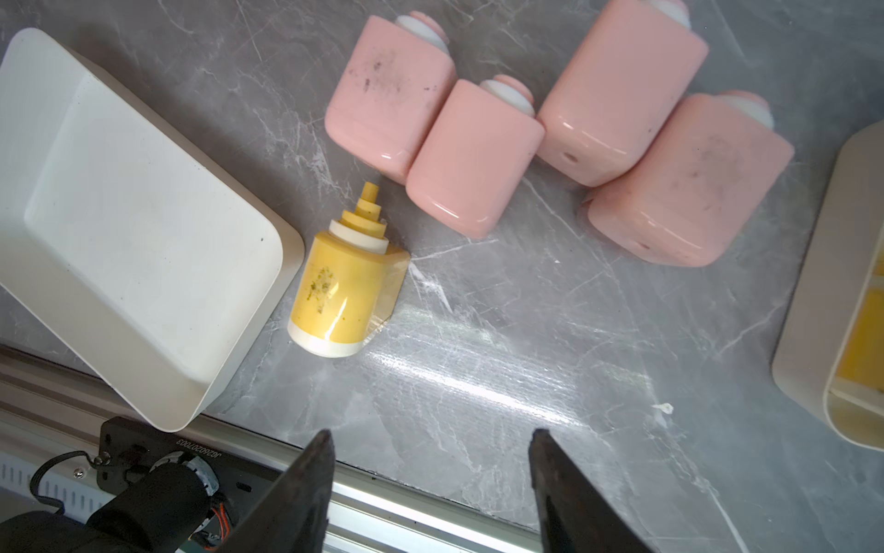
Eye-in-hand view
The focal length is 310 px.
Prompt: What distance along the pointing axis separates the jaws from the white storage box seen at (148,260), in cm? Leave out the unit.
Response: 18.8

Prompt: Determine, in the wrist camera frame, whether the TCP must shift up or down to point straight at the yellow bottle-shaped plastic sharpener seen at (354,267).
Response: up

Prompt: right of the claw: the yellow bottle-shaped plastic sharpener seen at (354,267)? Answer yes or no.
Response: no

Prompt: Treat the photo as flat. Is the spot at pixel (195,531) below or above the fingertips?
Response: below

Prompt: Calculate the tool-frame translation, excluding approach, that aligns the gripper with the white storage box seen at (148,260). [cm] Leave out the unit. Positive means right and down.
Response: (-25.7, 2.9)

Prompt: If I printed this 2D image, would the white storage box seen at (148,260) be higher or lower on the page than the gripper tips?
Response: higher

